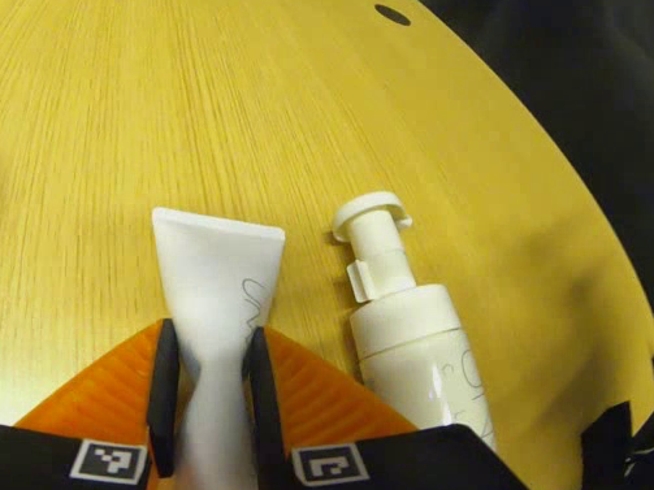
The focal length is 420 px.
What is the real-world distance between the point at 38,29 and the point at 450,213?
0.31m

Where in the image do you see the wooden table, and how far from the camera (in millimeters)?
[168,85], 215 millimeters

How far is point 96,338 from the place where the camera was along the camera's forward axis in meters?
0.13

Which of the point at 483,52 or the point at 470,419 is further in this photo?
the point at 483,52

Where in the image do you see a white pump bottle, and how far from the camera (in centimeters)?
(414,330), 15.0 centimeters

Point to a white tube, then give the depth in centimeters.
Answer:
(219, 278), 14.6 centimeters

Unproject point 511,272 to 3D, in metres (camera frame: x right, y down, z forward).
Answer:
(0.123, 0.025, 0.257)

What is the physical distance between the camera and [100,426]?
7.9 centimetres

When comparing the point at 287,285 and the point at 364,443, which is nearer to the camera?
the point at 364,443

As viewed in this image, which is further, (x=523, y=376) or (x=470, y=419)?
(x=523, y=376)

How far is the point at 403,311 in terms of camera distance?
0.505 feet

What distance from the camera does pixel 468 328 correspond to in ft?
0.70

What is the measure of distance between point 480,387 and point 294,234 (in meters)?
0.11

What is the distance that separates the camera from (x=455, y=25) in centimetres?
70.8

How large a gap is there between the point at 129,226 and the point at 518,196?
0.29m

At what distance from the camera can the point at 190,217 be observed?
0.15 metres

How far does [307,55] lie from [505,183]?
0.20 m

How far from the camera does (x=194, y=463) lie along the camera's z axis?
0.10 metres

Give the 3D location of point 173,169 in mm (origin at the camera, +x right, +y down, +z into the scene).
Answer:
(-72, -40, 183)

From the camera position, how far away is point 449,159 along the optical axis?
0.977 ft
